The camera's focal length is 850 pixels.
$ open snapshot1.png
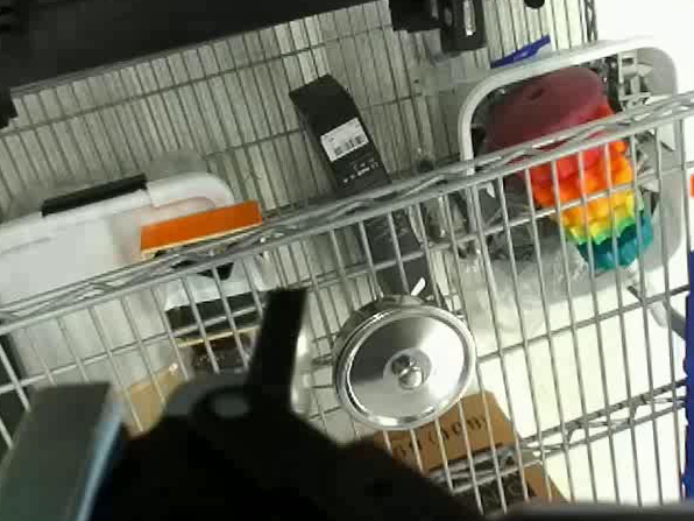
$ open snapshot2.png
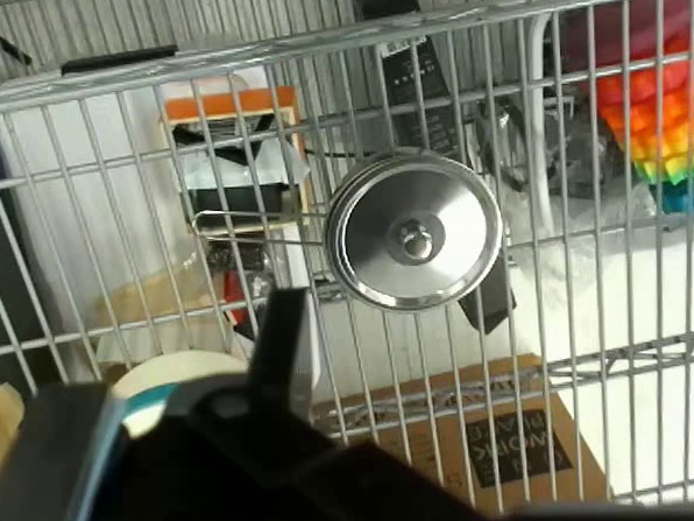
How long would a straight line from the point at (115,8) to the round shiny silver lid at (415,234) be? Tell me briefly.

I'd say 0.741 m.

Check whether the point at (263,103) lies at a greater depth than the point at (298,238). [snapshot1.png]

yes

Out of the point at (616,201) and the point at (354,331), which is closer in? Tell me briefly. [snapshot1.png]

Looks like the point at (354,331).

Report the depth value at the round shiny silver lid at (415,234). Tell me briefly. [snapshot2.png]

I'd estimate 0.485 m.

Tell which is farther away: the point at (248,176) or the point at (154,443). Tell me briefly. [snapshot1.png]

The farther one is the point at (248,176).

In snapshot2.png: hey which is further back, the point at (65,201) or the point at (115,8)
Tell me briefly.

The point at (115,8), it's more distant.

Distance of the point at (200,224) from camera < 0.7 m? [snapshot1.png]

no

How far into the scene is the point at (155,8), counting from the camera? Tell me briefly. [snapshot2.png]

Its depth is about 1.076 m.

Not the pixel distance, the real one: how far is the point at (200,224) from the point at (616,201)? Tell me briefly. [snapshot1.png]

About 0.499 m, straight-line.

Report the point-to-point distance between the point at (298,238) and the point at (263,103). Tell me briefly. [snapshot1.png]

It comes to 0.655 m.

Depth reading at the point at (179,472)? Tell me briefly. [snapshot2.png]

Maybe 0.114 m.

